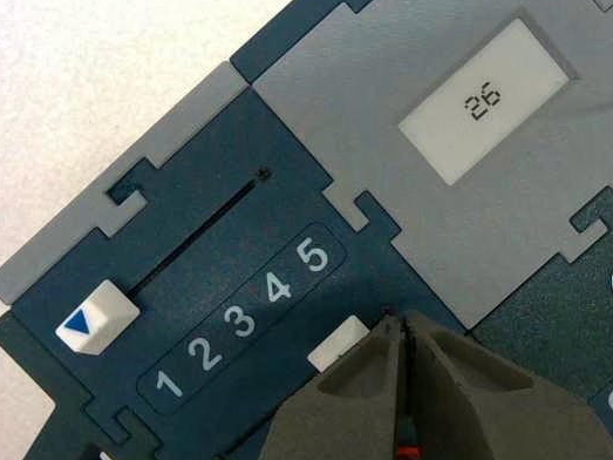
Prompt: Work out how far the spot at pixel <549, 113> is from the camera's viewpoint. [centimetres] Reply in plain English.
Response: The spot at pixel <549, 113> has a depth from the camera of 14.7 cm.

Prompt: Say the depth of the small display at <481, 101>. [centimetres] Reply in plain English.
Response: The camera sees the small display at <481, 101> at a depth of 14.9 cm.

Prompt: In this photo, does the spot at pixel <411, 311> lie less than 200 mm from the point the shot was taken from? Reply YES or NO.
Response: YES

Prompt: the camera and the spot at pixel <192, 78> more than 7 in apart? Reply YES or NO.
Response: YES

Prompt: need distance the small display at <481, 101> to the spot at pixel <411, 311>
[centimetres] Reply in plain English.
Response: Measured in 3D, the distance from the small display at <481, 101> to the spot at pixel <411, 311> is 6.6 cm.

